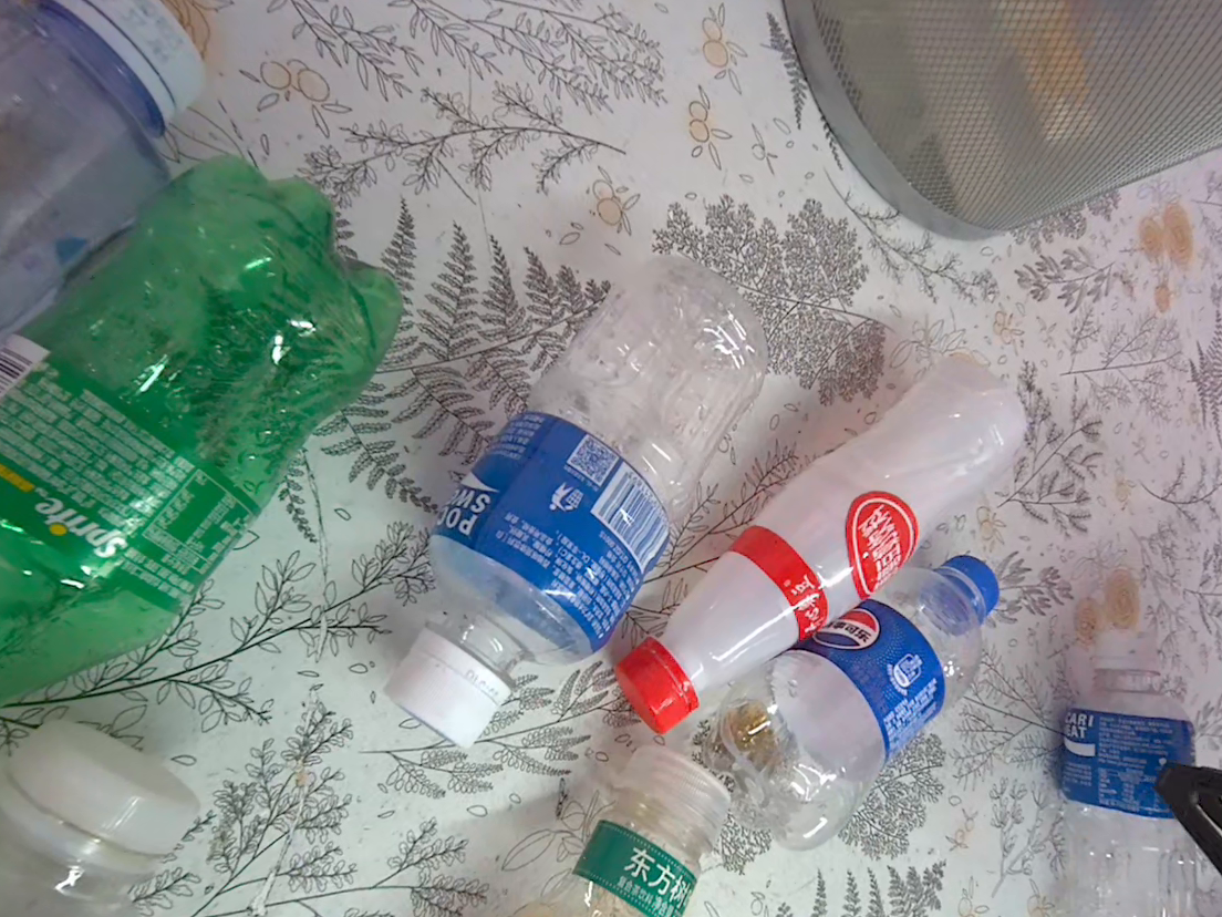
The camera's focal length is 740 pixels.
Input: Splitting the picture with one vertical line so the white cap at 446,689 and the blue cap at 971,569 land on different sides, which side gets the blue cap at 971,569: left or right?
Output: right
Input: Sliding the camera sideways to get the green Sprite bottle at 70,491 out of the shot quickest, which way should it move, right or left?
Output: right
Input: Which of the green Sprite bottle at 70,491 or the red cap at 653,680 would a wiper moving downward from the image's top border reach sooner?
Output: the green Sprite bottle
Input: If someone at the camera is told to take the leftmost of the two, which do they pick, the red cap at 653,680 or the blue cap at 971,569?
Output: the red cap
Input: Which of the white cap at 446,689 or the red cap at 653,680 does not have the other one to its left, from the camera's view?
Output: the white cap
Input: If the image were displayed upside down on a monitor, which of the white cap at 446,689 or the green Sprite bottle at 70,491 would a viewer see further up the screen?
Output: the white cap
